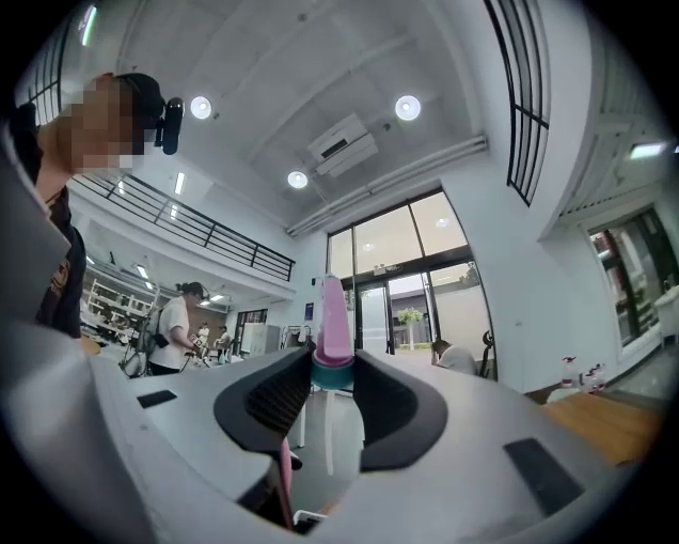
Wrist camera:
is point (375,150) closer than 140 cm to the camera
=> No
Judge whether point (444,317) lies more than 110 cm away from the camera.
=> Yes
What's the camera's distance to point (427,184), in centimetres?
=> I'd estimate 314.8 cm.
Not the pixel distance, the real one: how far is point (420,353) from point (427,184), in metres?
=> I'd say 3.581 m.
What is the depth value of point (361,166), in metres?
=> Its depth is about 3.475 m.
